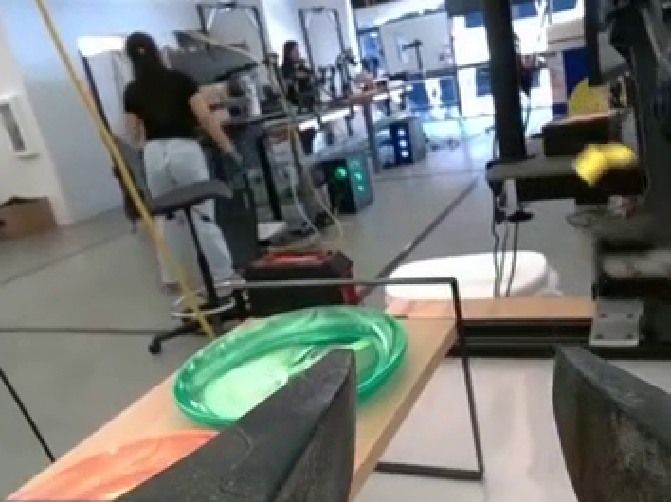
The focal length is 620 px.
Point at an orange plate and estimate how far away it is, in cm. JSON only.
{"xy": [105, 474], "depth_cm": 32.6}
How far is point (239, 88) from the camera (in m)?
3.776
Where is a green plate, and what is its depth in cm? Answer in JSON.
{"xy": [253, 358], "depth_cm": 43.4}
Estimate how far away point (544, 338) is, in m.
0.705
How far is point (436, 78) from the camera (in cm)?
466.3
